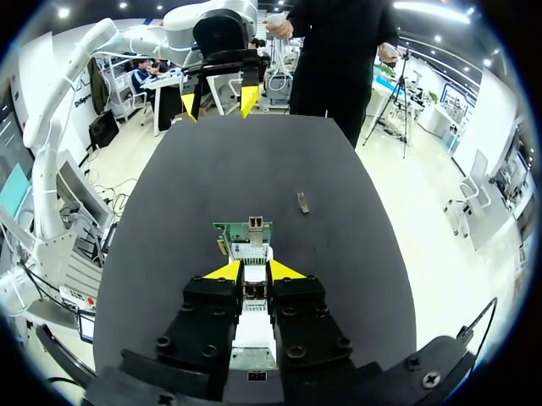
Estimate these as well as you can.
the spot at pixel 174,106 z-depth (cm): 195.3
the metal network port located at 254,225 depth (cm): 18.4
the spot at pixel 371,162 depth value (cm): 172.6
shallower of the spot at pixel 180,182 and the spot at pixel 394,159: spot at pixel 180,182
